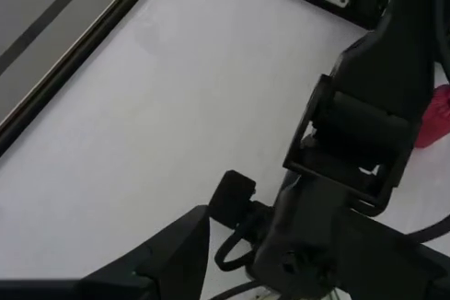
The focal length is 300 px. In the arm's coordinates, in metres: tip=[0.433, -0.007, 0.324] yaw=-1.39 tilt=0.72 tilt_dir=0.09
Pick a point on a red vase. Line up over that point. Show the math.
Red vase: at (443, 119)
Spot straight below the gripper: (235, 267)
Error right in the picture: about 0.276 m
Error up in the picture: about 0.184 m
Picture right, in the arm's axes = (cos(yaw), sin(yaw)) = (cos(-1.39), sin(-1.39)) = (0.180, -0.984)
Picture up, in the arm's axes = (-sin(yaw), cos(yaw)) = (0.984, 0.180)
Move = error right * picture right + error up * picture up = 0.276 * (0.180, -0.984) + 0.184 * (0.984, 0.180) = (0.231, -0.238) m
Target = tip + move = (0.433, -0.007) + (0.231, -0.238) = (0.664, -0.245) m
Distance to move = sqrt(0.231^2 + (-0.238)^2) = 0.332 m
Lined up before the move (within 0.02 m)? 0.332 >= 0.02, so no
